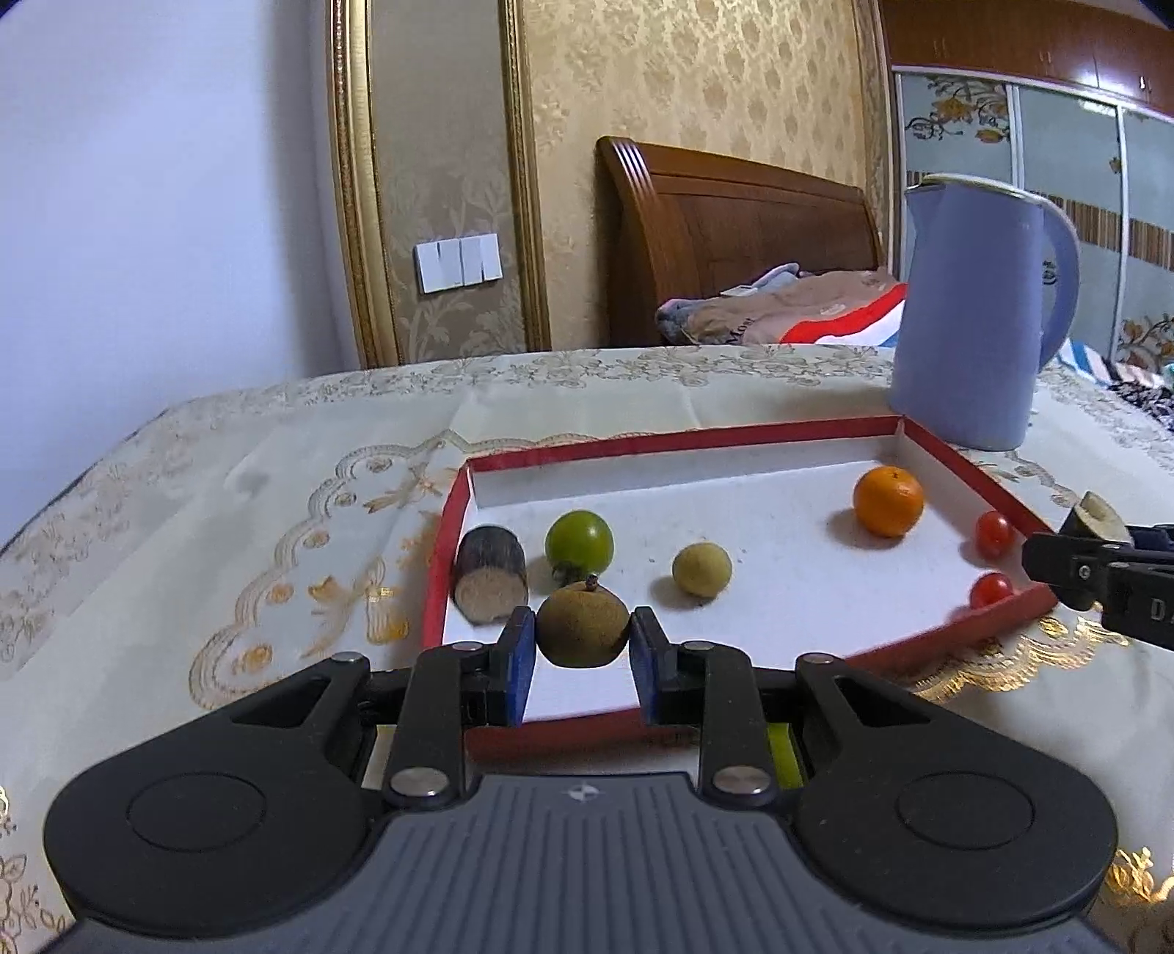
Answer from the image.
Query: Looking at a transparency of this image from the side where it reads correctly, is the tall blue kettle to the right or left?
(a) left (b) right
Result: b
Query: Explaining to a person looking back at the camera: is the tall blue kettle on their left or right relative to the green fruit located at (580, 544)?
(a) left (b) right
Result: a
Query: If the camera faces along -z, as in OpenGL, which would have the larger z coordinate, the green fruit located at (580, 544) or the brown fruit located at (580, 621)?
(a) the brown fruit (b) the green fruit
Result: a
